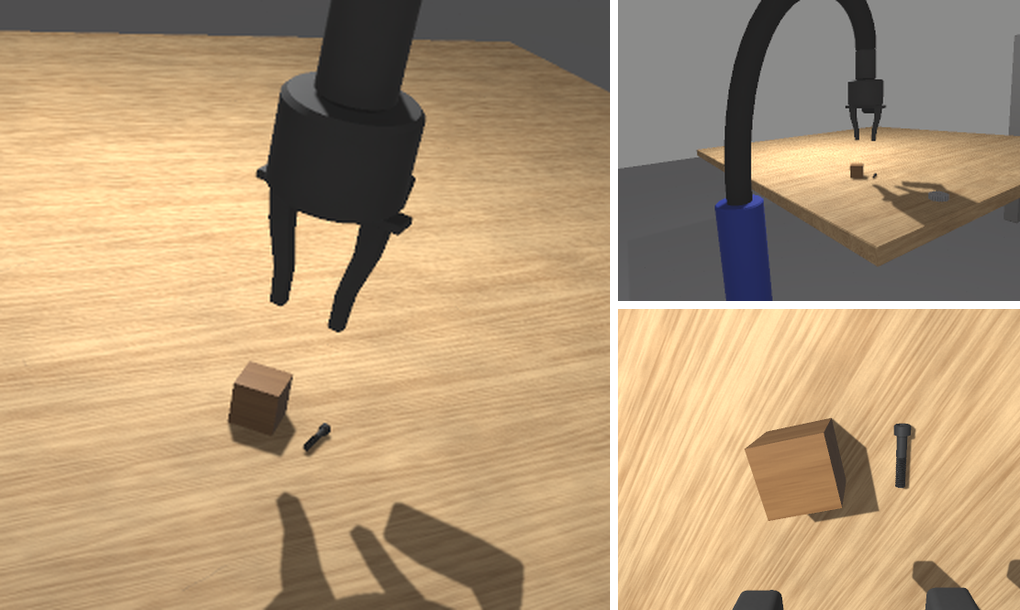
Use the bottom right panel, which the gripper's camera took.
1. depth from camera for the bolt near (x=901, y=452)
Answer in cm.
Roughly 15.4 cm.
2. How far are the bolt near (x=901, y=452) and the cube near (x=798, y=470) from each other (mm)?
Roughly 50 mm.
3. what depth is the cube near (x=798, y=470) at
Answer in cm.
Roughly 13.6 cm.
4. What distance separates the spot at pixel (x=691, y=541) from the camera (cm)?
Roughly 19.1 cm.
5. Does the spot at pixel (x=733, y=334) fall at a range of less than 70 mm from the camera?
No.
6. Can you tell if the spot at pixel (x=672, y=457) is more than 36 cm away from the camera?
No.
